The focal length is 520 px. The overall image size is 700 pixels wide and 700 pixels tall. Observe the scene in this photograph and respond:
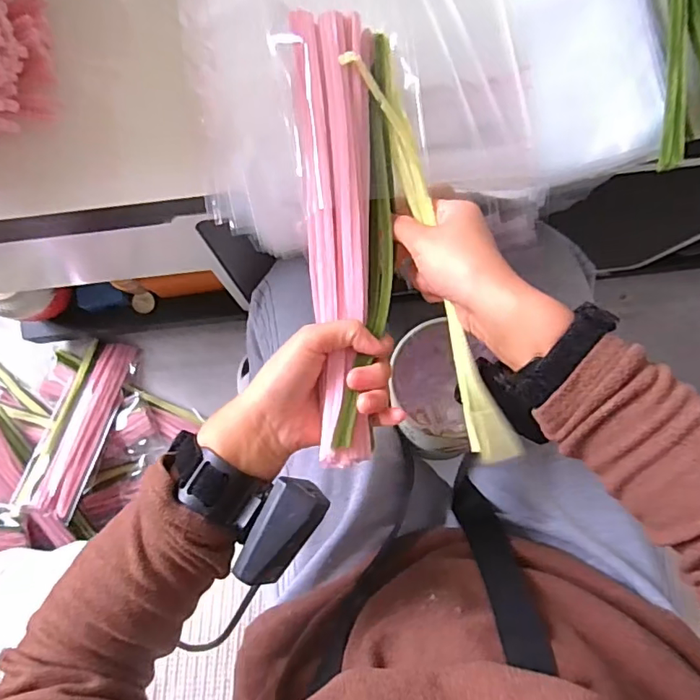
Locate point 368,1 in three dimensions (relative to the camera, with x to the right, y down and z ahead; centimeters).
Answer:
(1.1, -24.4, 40.1)

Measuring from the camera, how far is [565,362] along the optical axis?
305 millimetres

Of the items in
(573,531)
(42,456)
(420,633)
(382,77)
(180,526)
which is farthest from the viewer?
(42,456)

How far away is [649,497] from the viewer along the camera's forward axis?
0.974 feet

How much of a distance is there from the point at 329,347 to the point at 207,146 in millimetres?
181

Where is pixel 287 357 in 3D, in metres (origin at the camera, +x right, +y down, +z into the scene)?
(-0.040, 0.007, 0.323)

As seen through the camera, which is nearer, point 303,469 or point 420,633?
point 420,633

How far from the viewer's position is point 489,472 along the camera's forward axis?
0.513m

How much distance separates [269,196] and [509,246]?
19.1 centimetres

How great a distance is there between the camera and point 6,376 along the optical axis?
2.911ft

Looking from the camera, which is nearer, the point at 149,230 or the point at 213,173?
the point at 213,173

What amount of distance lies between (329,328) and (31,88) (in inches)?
11.14

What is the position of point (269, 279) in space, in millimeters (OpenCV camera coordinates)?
(-84, -68, 541)

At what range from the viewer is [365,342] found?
1.097 feet

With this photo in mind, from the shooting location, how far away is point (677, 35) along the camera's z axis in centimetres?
39.9

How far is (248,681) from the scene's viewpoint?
16.78 inches

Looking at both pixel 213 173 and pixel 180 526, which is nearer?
pixel 180 526

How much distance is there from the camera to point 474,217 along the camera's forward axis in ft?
1.165

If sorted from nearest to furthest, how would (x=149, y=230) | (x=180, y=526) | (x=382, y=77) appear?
(x=180, y=526) < (x=382, y=77) < (x=149, y=230)

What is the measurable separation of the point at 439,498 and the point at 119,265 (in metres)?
0.731

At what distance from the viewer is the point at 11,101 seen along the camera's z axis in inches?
14.10

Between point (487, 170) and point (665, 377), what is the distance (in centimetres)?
19.3

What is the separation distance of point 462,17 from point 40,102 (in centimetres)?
31.4
